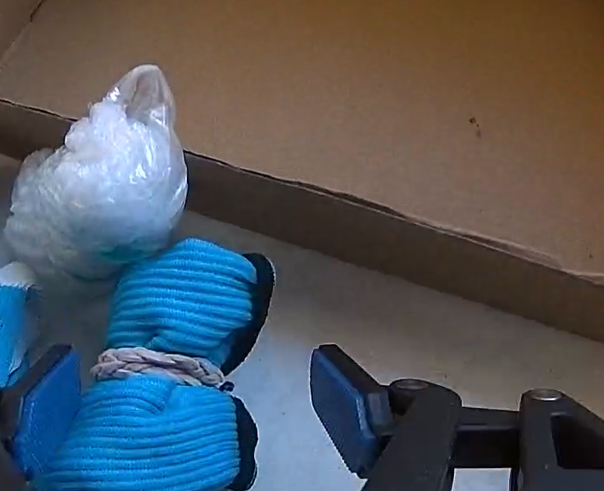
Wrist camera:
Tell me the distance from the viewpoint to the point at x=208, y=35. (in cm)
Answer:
around 26.3 centimeters
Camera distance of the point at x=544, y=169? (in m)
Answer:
around 0.242 meters
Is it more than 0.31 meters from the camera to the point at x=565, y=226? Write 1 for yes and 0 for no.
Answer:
0
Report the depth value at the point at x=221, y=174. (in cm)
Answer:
around 18.6 centimeters
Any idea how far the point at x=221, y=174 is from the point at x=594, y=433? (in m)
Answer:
around 0.136 meters
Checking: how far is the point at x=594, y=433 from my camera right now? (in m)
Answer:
around 0.080 meters
